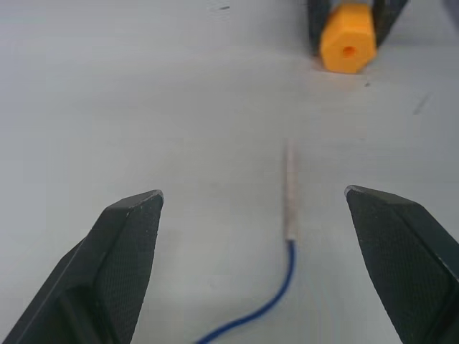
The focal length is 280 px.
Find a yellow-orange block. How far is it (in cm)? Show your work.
Pixel: (348, 39)
Edges: (321, 37), (375, 37)
Size in the image = 375 - 321 = 54 px
Actual size ≈ 3.0 cm
Distance = focal length · actual size / size in the image = 280 · 3.0 / 54 = 15.6 cm
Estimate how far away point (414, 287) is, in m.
0.07
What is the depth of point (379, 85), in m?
0.17
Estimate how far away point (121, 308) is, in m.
0.07
